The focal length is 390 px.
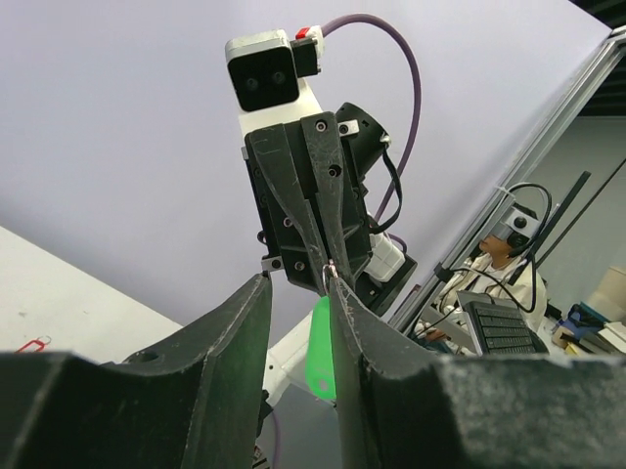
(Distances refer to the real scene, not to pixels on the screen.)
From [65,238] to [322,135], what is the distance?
817 millimetres

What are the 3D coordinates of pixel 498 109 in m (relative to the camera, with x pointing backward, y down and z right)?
(-0.715, -0.242, 0.351)

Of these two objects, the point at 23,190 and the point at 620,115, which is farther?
the point at 620,115

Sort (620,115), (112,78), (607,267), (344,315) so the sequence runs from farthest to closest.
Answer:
(620,115)
(607,267)
(112,78)
(344,315)

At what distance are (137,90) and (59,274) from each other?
395 millimetres

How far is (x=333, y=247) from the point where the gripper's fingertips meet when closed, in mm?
51

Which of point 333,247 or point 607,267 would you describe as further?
point 607,267

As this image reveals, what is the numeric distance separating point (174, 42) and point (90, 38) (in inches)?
6.52

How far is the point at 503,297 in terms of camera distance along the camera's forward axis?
2.719 feet

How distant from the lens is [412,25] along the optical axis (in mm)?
678

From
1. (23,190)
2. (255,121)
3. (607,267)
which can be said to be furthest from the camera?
(607,267)

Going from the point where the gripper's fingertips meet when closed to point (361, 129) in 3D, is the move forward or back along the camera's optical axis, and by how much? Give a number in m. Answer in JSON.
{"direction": "forward", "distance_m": 0.173}

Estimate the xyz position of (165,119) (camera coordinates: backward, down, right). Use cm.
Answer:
(-76.1, -23.7, -28.9)

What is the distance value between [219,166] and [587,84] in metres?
0.700

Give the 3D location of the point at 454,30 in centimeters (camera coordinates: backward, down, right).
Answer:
(-67.8, -37.1, 25.5)

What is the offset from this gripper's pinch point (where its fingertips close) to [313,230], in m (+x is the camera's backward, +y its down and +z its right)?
(-0.055, -0.022, 0.006)

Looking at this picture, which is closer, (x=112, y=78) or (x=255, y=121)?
(x=255, y=121)

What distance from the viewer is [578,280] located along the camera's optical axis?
2.828 metres

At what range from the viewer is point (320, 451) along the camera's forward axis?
2.425 feet

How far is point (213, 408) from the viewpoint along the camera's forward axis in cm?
6.7

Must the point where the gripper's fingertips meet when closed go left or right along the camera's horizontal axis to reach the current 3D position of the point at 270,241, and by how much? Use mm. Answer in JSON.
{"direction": "left", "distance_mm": 23}

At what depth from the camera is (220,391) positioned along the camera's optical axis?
7.2 centimetres

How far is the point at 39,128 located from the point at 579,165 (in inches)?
160.67

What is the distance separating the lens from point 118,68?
739mm

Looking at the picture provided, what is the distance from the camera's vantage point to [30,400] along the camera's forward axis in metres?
0.031

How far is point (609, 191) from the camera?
3.047 meters

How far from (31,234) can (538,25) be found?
1.095m
